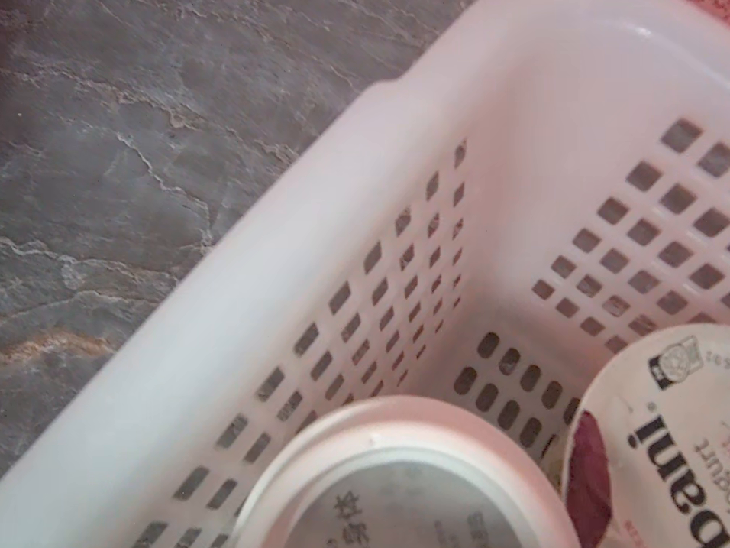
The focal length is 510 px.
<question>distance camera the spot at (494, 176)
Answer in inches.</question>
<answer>5.2 in.</answer>
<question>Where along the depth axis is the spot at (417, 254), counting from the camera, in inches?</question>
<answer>4.7 in.</answer>
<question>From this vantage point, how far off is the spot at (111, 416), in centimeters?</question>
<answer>8.0 cm.</answer>
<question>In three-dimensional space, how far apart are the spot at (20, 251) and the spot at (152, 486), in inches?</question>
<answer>6.3 in.</answer>
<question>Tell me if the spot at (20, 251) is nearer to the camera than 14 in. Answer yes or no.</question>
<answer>Yes.</answer>
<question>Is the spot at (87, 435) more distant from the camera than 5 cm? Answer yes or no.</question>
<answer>Yes.</answer>
